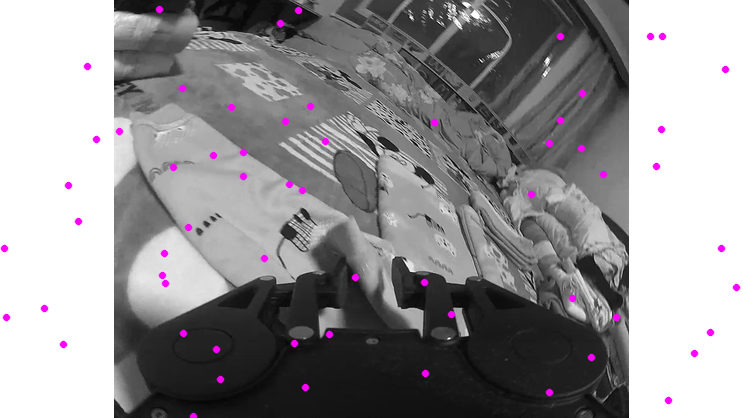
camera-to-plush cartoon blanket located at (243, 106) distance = 25.4 centimeters.
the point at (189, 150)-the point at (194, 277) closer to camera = The point at (194, 277).
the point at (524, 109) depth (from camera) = 153.1 centimeters.
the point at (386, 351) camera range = 5.4 centimeters.
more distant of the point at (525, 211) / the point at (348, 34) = The point at (348, 34).
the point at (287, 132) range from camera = 28.1 centimeters.
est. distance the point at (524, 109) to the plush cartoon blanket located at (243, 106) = 199.9 centimeters.
